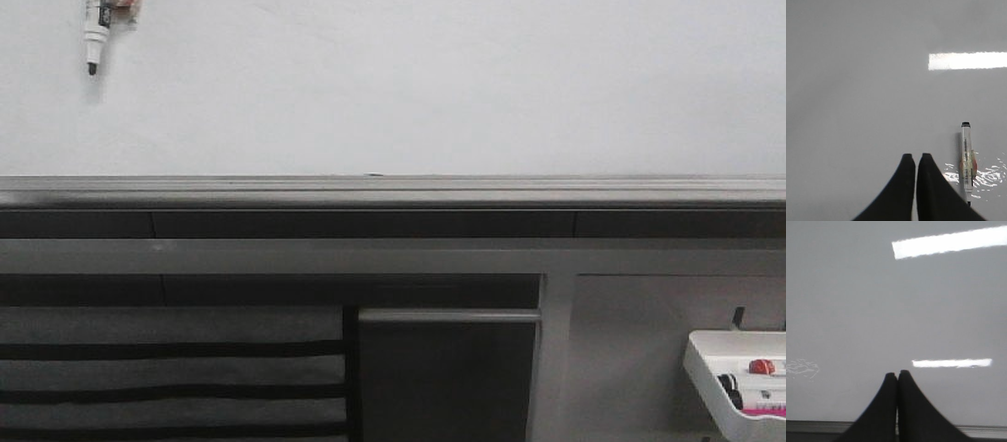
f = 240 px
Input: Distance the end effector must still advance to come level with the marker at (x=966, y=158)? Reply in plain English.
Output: The marker at (x=966, y=158): 24.5 cm.
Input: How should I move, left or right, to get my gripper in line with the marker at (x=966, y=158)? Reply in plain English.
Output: My answer: right.
